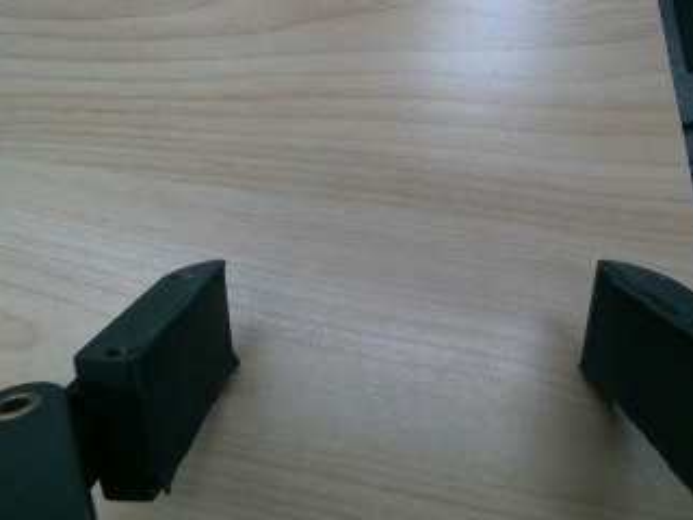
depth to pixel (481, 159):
0.131 meters.
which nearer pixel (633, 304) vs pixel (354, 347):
Pixel (633, 304).
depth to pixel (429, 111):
0.140 meters.
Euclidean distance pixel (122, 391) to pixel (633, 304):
0.077 meters.
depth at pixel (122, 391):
0.062 meters.
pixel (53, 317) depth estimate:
0.113 meters.
